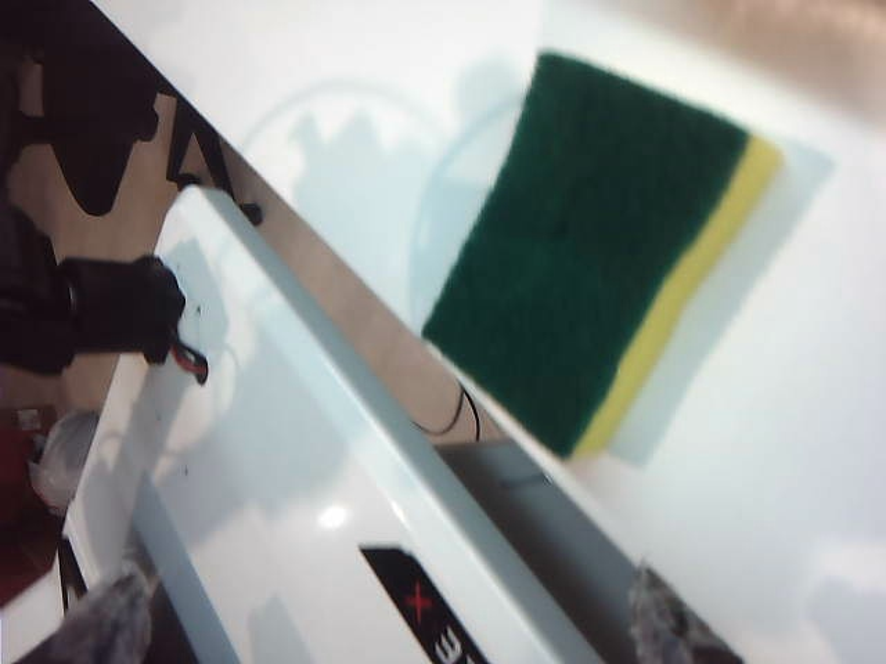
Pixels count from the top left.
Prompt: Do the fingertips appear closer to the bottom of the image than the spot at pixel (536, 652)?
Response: no

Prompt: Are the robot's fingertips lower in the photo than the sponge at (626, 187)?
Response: yes

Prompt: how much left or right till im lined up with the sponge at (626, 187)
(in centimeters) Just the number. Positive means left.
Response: -5.5

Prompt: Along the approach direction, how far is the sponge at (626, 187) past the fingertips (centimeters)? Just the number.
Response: 10.6

